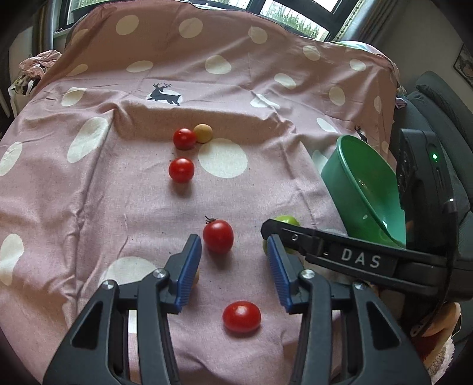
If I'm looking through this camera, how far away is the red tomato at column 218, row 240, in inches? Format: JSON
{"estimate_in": 5.8}
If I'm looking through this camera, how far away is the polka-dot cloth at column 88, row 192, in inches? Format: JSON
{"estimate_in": 5.0}
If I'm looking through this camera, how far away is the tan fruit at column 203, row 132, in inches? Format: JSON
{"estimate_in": 8.8}
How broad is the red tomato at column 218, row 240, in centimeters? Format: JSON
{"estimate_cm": 2.8}
